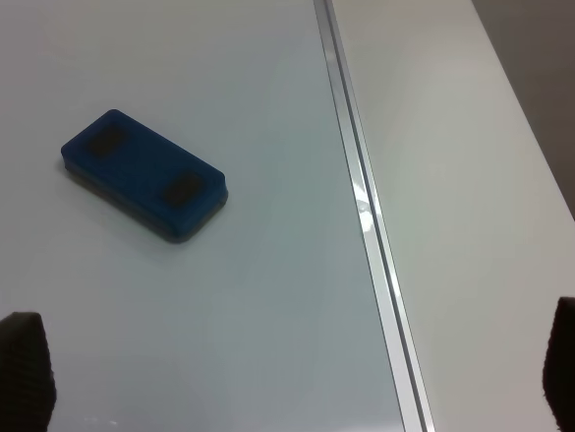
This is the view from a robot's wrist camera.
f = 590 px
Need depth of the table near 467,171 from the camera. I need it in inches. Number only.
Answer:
17.7
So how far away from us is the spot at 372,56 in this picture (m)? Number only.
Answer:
0.525
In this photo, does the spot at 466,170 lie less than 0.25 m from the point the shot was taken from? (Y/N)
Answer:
N
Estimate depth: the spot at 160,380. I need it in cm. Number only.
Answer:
34.7
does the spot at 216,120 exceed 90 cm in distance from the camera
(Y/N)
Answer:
N
